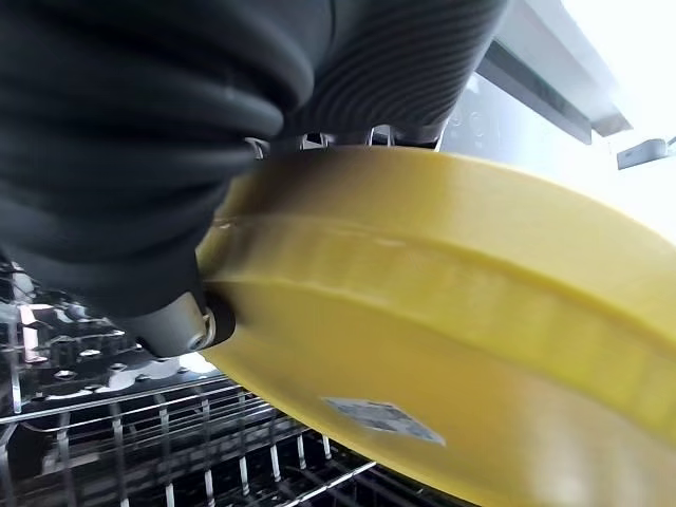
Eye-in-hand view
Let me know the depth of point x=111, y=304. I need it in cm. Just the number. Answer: 7.0
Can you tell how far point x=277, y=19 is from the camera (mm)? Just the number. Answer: 48
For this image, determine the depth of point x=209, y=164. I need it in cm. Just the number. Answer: 5.6
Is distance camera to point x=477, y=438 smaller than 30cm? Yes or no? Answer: yes
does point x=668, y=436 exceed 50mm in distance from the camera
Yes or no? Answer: yes
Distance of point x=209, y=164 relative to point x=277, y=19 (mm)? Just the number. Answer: 23
